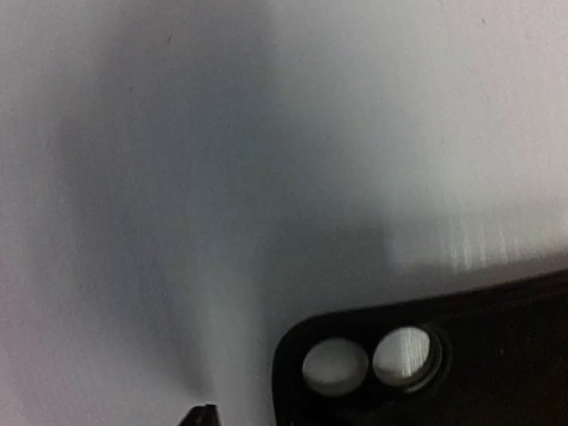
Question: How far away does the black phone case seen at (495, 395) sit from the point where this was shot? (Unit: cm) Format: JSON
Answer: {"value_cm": 9.8}

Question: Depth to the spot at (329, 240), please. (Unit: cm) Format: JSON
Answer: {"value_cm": 10.0}

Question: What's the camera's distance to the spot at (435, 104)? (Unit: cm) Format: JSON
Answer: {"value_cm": 9.8}

